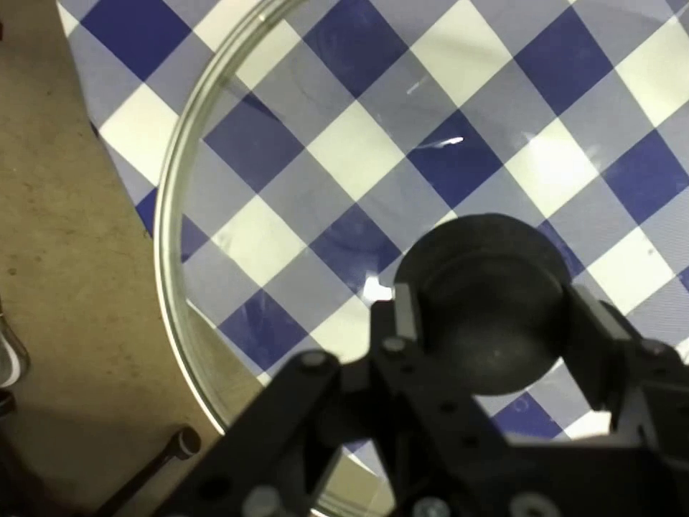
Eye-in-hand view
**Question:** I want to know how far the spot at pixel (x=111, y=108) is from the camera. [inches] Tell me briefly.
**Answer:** It's about 12.5 inches away.

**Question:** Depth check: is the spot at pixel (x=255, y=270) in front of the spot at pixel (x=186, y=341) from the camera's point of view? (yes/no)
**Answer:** no

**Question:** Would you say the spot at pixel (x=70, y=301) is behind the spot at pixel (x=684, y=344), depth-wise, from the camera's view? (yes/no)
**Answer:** yes

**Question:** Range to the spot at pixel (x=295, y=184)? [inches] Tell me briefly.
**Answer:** Looks like 12.8 inches.

